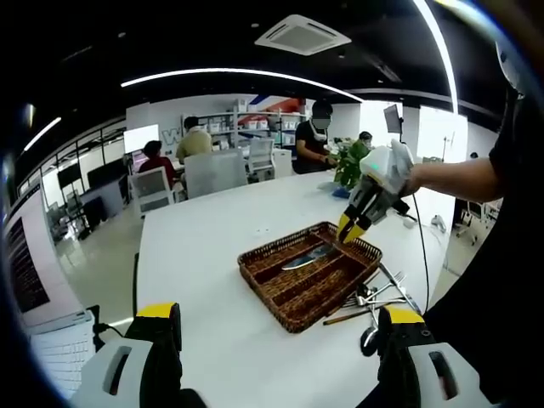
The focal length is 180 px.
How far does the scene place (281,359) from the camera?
0.880 ft

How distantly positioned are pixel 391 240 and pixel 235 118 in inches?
170.10

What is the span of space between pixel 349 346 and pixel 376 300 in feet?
0.49

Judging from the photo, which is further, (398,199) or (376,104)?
(376,104)

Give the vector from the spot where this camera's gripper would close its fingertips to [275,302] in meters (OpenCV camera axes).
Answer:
(-0.010, 0.134, 0.245)

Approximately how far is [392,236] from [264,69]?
4.38m

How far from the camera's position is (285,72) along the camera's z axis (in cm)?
331.4

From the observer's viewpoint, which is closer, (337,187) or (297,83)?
(337,187)

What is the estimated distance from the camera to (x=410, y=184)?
24.6 centimetres

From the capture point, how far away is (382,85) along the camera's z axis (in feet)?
10.09

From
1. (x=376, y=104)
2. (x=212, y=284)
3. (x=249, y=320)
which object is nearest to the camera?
(x=249, y=320)

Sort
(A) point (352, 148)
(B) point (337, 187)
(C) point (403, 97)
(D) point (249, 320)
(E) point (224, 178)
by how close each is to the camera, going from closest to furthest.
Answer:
(D) point (249, 320), (A) point (352, 148), (B) point (337, 187), (E) point (224, 178), (C) point (403, 97)

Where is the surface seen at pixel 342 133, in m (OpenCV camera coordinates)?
(1.872, -2.604, 4.808)

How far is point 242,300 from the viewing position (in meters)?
0.38

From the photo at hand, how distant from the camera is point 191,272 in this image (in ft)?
1.43

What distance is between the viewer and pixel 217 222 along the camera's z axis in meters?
0.68

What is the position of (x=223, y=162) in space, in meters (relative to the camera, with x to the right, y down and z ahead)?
(-0.426, -0.409, 1.226)

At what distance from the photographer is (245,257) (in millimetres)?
465

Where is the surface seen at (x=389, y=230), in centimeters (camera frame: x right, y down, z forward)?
(44.6, 5.0, 64.5)

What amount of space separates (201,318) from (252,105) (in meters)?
4.99

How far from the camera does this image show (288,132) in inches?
164.23

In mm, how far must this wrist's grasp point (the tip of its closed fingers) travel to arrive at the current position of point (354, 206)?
237

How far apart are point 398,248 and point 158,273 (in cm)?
78.7

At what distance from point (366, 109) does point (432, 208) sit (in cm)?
454.8

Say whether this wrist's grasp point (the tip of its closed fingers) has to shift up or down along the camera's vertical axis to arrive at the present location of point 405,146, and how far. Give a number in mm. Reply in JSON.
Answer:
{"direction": "up", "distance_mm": 154}

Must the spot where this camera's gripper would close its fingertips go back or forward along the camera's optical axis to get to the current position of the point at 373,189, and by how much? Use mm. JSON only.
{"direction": "forward", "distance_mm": 153}
